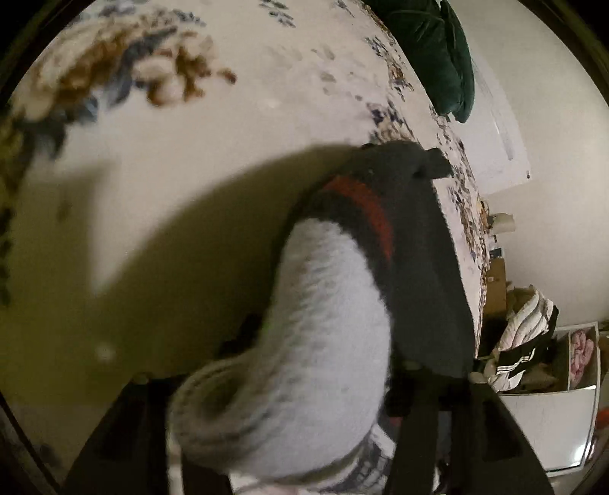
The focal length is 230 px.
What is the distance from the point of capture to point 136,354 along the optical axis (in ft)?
0.21

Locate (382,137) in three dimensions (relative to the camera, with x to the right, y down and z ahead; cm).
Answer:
(7.9, -12.5, 21.0)

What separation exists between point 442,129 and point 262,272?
2.635 feet

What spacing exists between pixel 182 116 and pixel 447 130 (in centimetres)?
96.0

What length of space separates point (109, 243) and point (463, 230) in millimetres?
626

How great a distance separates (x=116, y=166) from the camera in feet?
0.20

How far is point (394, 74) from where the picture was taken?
1.077ft

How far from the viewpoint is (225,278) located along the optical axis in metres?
0.09

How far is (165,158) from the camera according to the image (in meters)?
0.08

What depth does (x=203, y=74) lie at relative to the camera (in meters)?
0.09

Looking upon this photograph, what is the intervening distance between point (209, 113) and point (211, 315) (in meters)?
0.09

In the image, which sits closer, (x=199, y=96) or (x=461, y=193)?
(x=199, y=96)

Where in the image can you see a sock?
(327,305)

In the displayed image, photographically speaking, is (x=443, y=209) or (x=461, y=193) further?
(x=461, y=193)

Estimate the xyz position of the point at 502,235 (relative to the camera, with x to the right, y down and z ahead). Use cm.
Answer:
(162.4, -18.1, 140.7)

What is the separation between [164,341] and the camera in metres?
0.07

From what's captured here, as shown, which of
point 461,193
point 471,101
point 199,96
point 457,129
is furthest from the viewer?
point 457,129

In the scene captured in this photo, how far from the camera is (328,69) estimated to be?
16.6 centimetres
